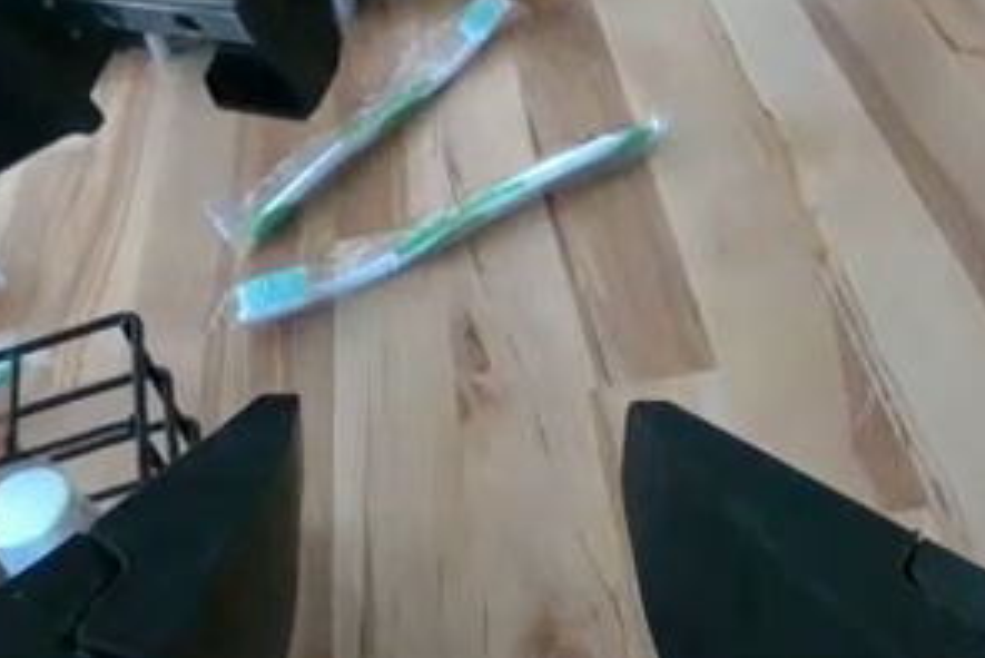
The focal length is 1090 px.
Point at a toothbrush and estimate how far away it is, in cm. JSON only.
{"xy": [362, 265], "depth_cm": 43.2}
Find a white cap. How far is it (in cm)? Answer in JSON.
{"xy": [35, 512], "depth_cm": 24.8}
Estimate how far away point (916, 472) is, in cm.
31.5
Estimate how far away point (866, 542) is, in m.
0.073
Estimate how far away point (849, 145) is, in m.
0.421
